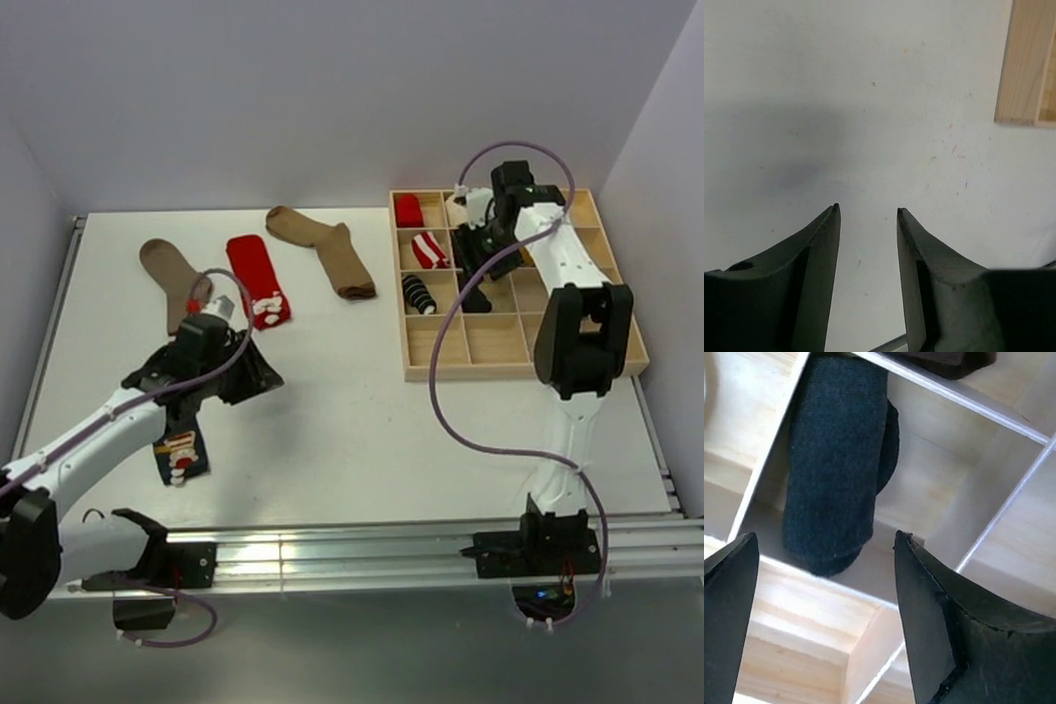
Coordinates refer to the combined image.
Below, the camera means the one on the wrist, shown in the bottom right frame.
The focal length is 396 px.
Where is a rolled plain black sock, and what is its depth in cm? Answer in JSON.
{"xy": [835, 459], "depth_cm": 17.2}
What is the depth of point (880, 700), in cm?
28.7
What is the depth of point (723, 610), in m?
0.106
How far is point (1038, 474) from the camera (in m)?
0.220
